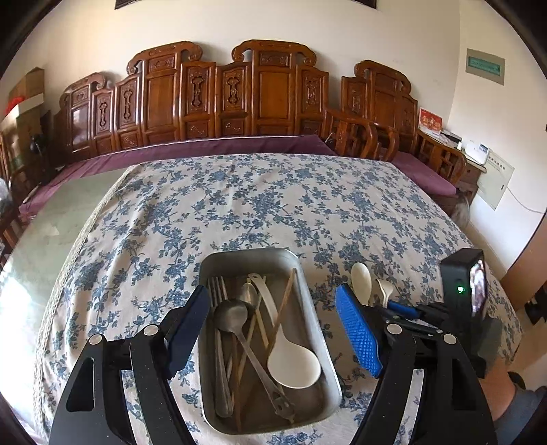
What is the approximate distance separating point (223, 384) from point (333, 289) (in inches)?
7.78

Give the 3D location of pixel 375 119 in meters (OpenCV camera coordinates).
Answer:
(0.720, -0.803, 1.203)

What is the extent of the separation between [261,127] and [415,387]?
1330 mm

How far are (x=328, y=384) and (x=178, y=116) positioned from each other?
1374 millimetres

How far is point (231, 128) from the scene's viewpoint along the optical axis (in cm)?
114.4

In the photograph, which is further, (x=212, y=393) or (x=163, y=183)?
(x=163, y=183)

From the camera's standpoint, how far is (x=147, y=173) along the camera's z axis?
20.85 inches

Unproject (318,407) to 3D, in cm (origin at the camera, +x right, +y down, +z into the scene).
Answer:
(4.9, 19.0, 16.7)

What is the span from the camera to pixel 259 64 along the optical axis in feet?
3.16

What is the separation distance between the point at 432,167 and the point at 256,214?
1.44 m

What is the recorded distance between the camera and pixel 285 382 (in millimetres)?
168

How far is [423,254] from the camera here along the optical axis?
354mm

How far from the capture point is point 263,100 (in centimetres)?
108.3

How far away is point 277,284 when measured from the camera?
11.33 inches

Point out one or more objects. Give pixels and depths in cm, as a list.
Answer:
- fork [217,291]: 26.2 cm
- carved wooden bench [239,92]: 104.2 cm
- spork [385,289]: 26.6 cm
- metal spoon [232,317]: 22.8 cm
- white ladle [291,363]: 18.9 cm
- metal tray [309,308]: 21.7 cm

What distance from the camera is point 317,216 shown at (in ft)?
1.35

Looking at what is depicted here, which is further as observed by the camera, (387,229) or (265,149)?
(265,149)

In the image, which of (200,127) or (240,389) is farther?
(200,127)
